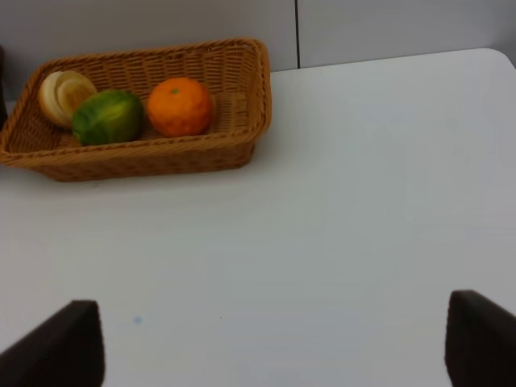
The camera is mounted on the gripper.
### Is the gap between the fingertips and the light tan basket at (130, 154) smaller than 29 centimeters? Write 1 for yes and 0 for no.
0

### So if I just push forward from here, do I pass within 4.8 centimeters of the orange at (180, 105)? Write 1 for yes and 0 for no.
0

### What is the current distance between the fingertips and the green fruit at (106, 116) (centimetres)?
44.9 centimeters.

